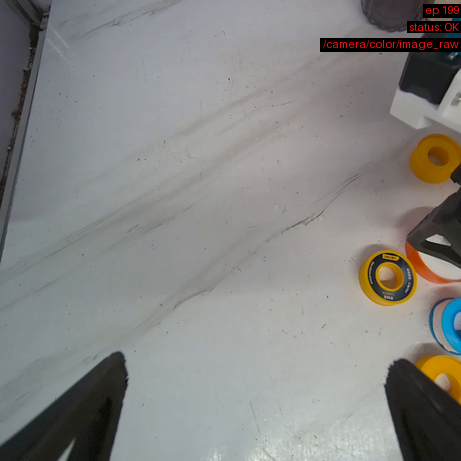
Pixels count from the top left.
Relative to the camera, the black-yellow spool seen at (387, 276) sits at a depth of 29 cm.
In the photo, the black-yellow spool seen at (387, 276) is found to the right of the gripper.
